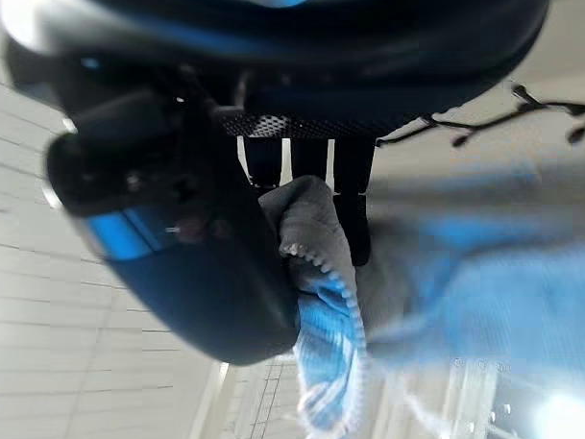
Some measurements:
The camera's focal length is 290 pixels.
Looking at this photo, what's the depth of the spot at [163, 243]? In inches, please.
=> 2.7 in.
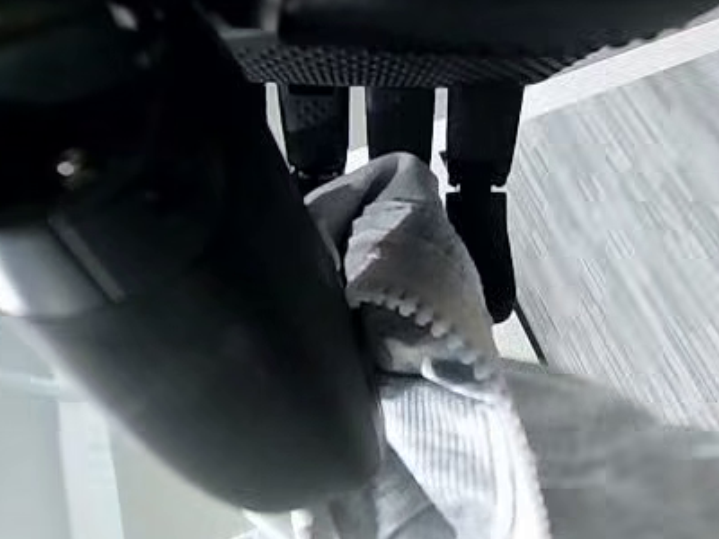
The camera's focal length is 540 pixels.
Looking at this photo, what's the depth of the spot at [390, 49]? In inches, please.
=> 2.6 in.
